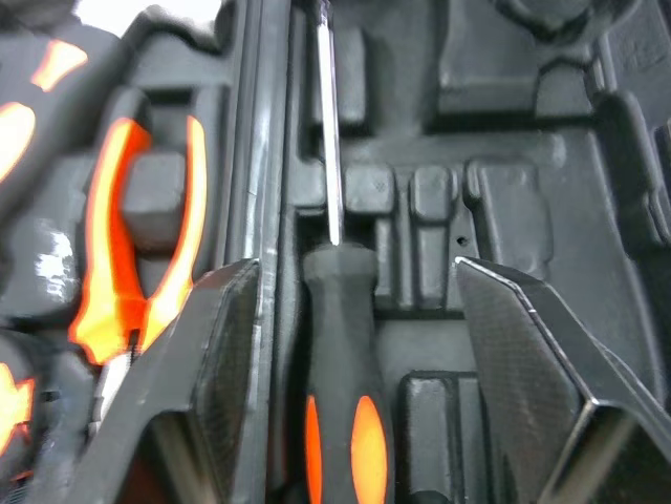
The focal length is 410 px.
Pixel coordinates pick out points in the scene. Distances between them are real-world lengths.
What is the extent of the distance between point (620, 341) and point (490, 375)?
66 millimetres

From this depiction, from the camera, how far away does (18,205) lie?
0.136 m

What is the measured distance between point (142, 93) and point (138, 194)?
0.148 feet

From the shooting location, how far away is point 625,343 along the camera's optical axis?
0.413ft

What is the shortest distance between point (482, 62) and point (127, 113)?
0.406 feet

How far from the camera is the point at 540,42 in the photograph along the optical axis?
0.148 m

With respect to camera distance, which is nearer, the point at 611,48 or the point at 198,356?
the point at 198,356

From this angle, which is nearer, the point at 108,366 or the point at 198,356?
the point at 198,356

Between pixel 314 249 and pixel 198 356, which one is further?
pixel 314 249

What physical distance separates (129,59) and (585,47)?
17.0 centimetres

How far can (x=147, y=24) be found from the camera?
0.162 metres

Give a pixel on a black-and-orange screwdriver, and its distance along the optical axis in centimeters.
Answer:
[341,358], 10.6 centimeters

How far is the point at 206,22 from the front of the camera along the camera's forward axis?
15.5cm

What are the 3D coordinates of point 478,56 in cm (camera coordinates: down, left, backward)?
(-6.8, -4.9, -14.3)

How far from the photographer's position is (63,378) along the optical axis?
121 mm

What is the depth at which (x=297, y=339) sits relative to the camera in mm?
119

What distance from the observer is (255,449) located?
105 millimetres

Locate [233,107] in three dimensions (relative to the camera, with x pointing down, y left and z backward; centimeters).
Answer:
(-4.8, 3.5, -13.8)
